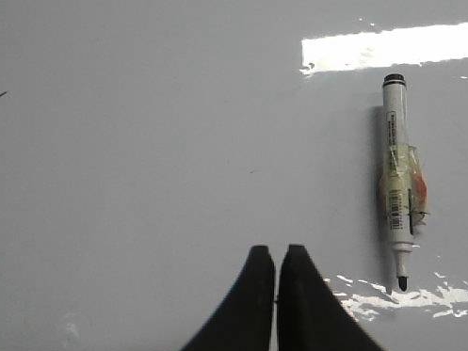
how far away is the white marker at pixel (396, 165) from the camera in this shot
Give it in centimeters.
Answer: ~28.5 centimeters
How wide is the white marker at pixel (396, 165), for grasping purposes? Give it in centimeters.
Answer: ~1.6 centimeters
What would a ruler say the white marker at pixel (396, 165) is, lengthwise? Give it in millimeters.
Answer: ~133 millimeters
